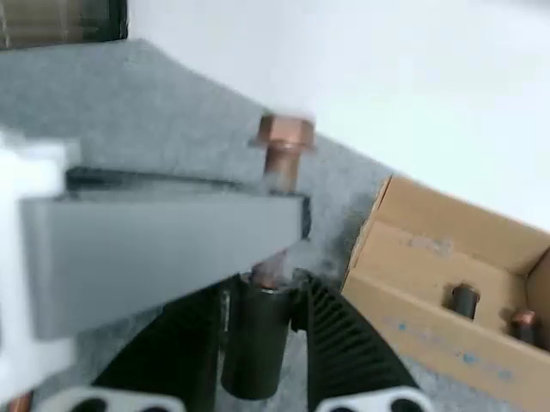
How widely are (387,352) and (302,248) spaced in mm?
251

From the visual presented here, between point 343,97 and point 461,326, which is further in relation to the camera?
point 343,97

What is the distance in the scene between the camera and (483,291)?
34.0cm

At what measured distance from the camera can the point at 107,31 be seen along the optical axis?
736mm

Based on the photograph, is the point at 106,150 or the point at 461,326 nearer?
the point at 461,326

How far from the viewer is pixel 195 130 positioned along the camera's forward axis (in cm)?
48.3

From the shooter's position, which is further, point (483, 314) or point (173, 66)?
point (173, 66)

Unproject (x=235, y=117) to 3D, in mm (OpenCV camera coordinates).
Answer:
(-69, -124, 538)

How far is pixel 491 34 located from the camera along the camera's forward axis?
0.384 metres

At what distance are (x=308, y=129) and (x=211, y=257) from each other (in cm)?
5.3

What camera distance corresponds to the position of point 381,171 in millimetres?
489

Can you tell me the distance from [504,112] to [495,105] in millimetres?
12

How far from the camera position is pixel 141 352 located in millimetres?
86

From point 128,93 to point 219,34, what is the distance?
17.2 cm

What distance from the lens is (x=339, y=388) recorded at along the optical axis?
3.18 inches

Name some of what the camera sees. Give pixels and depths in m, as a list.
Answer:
- dark sleeve (253,339): 0.119 m

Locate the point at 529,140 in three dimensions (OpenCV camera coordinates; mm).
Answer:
(251, -68, 400)

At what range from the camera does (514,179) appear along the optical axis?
0.423m
